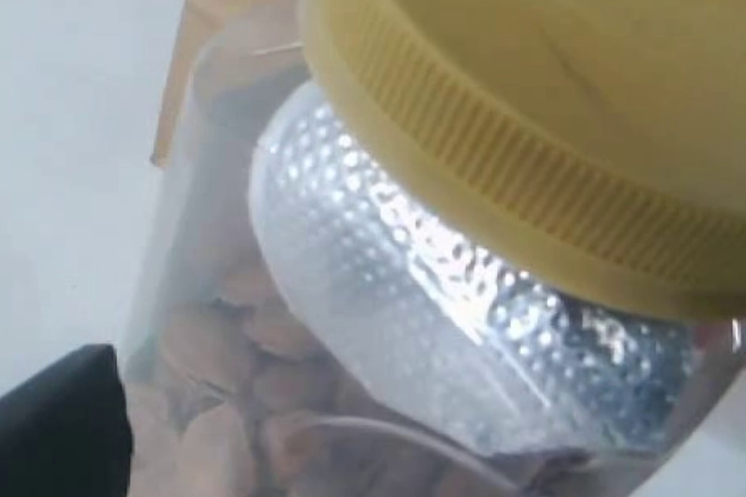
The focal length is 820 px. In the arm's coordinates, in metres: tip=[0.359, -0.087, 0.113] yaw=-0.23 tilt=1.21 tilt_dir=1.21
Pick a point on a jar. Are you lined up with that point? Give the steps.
Jar: at (503, 185)
Going straight down, the gripper lands at: (447, 401)
Offset right in the picture ≈ -0.008 m, after correcting for the viewing angle (in raw pixels, the point is right of the landing spot)
Offset up in the picture ≈ 0.000 m
Picture right, in the arm's axes = (cos(yaw), sin(yaw)) = (cos(-0.23), sin(-0.23)) = (0.974, -0.228)
Picture up, in the arm's axes = (-sin(yaw), cos(yaw)) = (0.228, 0.974)
Move = offset right × picture right + offset up × picture up = -0.008 × (0.974, -0.228) + 0.000 × (0.228, 0.974) = (-0.008, 0.002) m
Target = tip + move = (0.359, -0.087) + (-0.008, 0.002) = (0.351, -0.085) m
Length of the move = √((-0.008)² + 0.002²) = 0.008 m
Lined up (within 0.02 m)? 0.008 < 0.02, so yes
